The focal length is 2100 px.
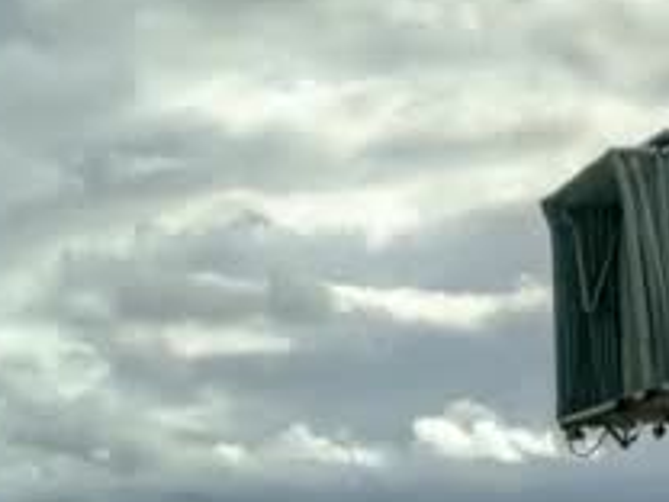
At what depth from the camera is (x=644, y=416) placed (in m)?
34.1

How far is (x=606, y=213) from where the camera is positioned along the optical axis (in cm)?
3441

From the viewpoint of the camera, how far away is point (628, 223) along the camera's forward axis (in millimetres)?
32532

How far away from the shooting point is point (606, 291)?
112ft

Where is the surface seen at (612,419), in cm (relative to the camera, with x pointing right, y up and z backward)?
(459, -279, -3447)

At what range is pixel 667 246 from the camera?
107ft

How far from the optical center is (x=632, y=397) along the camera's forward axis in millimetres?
32631

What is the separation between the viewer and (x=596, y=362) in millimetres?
34142

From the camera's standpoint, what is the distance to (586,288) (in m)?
34.3

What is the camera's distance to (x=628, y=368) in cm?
3270
